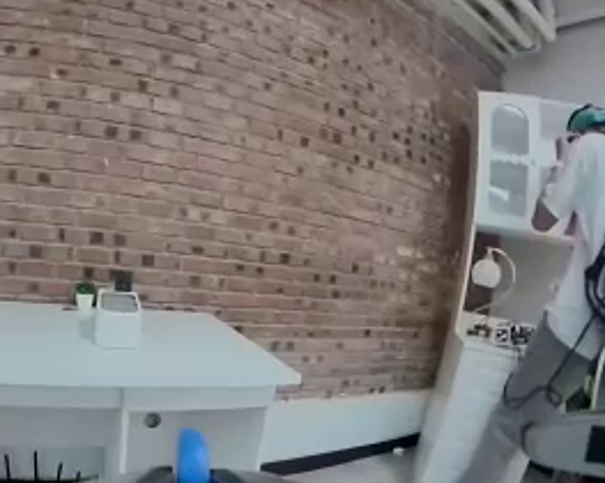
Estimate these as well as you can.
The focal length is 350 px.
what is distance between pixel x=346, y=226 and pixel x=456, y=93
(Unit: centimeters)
around 124 centimeters

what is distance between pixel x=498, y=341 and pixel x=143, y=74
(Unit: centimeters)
around 181 centimeters

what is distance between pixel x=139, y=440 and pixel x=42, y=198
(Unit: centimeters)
around 90 centimeters

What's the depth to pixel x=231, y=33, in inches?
around 50 inches

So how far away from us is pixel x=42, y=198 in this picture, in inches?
around 35 inches

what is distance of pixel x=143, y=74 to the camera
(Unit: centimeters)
around 109 centimeters

